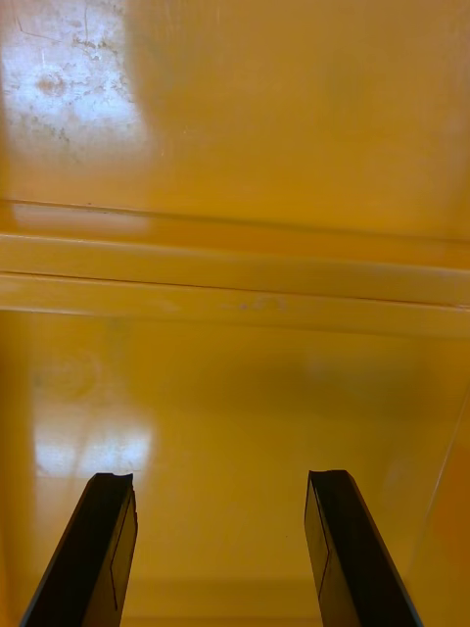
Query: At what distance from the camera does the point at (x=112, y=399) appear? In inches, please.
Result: 9.2 inches, roughly.
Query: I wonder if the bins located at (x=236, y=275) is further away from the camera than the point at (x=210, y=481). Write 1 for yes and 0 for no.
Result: 0
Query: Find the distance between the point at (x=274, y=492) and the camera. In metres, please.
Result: 0.262 metres or so.
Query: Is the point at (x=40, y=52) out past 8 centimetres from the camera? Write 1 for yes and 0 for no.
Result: 1
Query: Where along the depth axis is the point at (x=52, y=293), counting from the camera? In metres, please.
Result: 0.146 metres, roughly.
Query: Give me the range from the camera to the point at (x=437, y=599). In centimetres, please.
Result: 26.4 centimetres or so.
